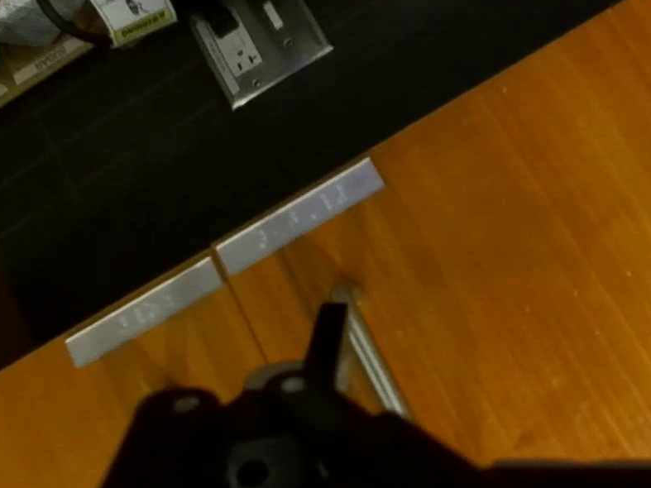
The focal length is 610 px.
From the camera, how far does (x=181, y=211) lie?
1.995ft

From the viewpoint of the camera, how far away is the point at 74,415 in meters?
0.28

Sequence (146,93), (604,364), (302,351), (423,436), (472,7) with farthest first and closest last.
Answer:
1. (146,93)
2. (472,7)
3. (302,351)
4. (604,364)
5. (423,436)

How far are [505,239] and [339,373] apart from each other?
13.3cm

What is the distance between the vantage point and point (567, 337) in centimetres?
22.6

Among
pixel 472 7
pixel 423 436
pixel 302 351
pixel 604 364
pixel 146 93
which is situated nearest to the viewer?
pixel 423 436

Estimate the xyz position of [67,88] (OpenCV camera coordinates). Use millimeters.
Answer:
(-256, -156, 654)

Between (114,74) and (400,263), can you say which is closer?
(400,263)

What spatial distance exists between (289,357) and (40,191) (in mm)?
488

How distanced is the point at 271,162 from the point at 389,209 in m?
0.35

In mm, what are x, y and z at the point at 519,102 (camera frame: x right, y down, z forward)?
(80, -59, 244)

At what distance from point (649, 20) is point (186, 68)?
1.574 ft

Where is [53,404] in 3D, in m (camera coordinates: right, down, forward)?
(-0.118, 0.071, 0.282)

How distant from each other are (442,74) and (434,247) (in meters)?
0.36

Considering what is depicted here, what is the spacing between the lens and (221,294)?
0.27 m

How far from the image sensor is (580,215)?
232 millimetres

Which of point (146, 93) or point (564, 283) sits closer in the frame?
point (564, 283)

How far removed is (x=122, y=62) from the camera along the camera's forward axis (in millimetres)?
643

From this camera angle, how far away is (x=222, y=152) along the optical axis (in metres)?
0.61

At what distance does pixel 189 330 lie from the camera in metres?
0.27

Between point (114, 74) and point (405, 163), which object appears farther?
point (114, 74)

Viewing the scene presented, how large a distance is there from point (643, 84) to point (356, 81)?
1.230 ft

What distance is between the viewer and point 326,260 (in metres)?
0.26
